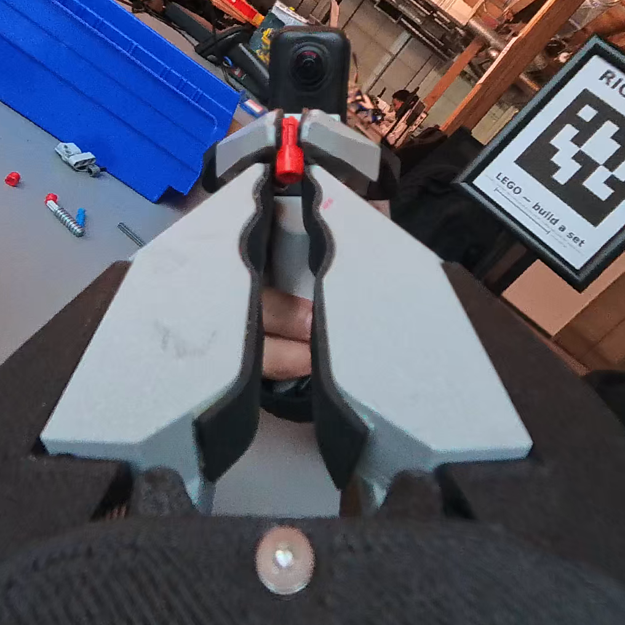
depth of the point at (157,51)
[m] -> 0.53 m
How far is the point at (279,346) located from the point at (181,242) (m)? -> 0.14 m
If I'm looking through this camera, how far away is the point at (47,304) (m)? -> 0.27 m
